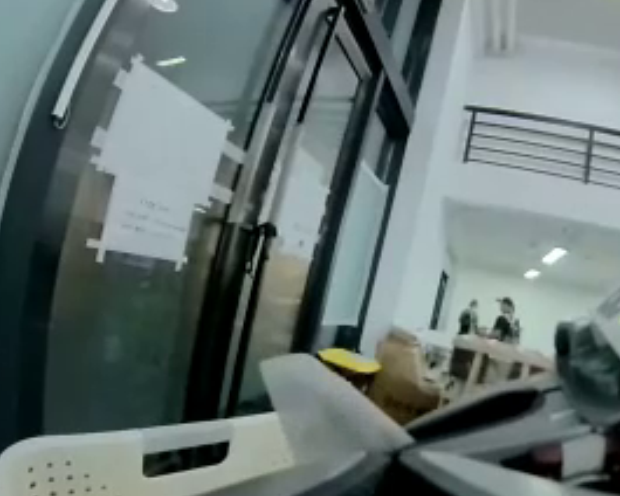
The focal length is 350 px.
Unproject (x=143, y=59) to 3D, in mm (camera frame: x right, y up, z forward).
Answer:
(-505, 555, 983)

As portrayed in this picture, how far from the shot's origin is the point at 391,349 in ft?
8.487

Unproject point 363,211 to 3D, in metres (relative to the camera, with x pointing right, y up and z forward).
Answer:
(0.401, 0.279, 2.647)

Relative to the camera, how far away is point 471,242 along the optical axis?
455.8 cm

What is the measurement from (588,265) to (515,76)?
2.783 m

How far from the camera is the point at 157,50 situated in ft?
3.325

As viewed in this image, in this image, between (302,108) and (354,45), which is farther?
(354,45)

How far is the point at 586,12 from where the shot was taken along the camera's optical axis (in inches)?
121.33

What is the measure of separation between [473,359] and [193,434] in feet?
5.880

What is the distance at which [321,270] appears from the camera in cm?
219.1

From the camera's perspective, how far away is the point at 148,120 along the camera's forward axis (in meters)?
1.047

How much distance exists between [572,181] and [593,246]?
97.3 centimetres

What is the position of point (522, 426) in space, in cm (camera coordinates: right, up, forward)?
(9.7, -8.4, 13.3)

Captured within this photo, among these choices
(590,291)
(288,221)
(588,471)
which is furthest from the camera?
(590,291)

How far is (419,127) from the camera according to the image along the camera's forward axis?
3083 millimetres

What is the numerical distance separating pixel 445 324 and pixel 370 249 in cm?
222.3

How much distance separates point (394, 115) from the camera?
110.36 inches

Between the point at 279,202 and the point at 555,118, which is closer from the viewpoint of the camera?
the point at 279,202

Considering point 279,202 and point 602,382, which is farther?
point 279,202

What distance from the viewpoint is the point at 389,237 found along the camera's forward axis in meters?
3.016

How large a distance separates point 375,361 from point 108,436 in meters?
2.609

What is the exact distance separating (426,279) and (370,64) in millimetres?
2322

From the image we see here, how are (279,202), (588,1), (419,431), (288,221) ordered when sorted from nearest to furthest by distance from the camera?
(419,431)
(279,202)
(288,221)
(588,1)
